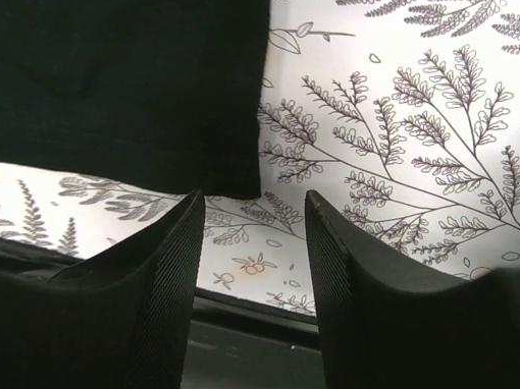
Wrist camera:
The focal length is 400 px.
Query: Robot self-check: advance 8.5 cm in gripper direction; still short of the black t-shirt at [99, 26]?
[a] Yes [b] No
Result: [b]
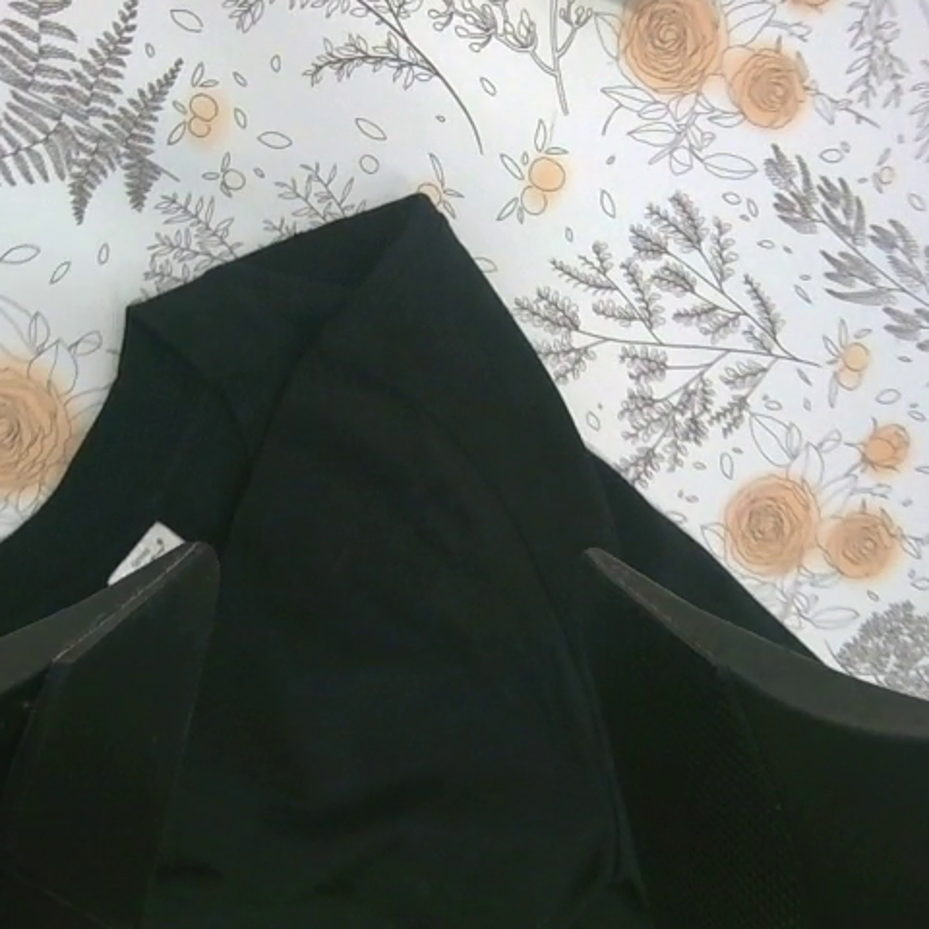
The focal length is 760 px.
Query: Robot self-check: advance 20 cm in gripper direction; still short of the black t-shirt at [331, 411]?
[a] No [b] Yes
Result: [a]
